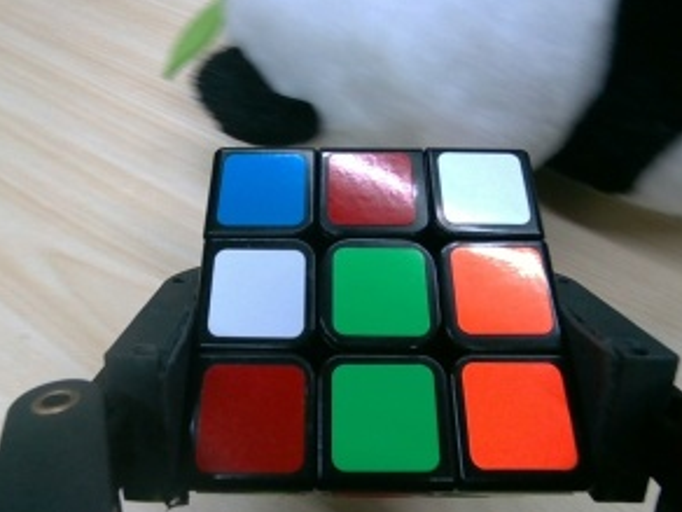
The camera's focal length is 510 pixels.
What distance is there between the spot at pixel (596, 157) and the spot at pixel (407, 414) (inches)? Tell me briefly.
4.4 inches
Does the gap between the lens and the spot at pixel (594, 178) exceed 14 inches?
No.
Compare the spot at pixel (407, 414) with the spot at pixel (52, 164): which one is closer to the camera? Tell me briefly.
The spot at pixel (407, 414) is the nearer one.
